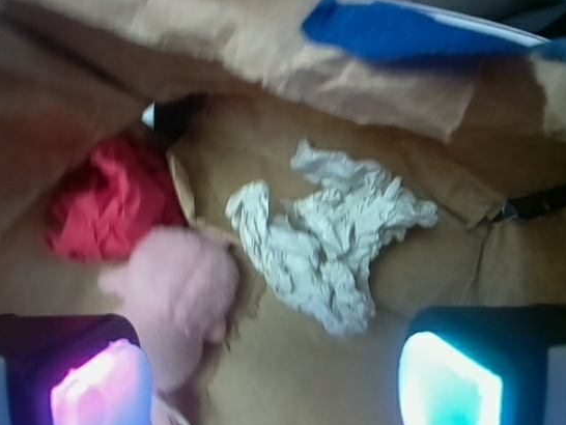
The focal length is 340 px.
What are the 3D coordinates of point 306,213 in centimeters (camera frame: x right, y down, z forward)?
(0.8, 0.0, 12.2)

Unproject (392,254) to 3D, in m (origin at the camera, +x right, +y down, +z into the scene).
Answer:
(0.046, 0.018, 0.145)

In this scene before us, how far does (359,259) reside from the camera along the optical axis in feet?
0.39

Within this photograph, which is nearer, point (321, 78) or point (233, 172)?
point (321, 78)

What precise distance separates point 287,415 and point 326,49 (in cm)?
13.2

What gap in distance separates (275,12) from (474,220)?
112 mm

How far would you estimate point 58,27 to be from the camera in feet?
0.24

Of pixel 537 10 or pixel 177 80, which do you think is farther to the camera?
pixel 537 10

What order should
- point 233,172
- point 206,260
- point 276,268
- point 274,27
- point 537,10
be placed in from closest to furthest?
point 274,27 → point 276,268 → point 206,260 → point 233,172 → point 537,10

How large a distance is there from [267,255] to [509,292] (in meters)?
0.10

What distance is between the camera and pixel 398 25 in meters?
0.06

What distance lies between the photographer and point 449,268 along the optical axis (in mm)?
144

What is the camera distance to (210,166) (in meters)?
0.17

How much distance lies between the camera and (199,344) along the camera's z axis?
5.10 inches

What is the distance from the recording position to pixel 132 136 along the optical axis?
0.14m

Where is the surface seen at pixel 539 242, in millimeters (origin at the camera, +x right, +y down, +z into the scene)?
(91, 10, 120)

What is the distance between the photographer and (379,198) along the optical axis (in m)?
0.11

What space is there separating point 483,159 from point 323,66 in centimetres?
8.5

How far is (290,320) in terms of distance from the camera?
0.14 meters

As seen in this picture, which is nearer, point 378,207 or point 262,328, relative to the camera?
point 378,207

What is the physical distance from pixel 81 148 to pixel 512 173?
152 mm

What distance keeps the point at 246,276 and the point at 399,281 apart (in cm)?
6.5

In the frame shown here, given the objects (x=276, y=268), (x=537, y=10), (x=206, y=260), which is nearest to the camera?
(x=276, y=268)
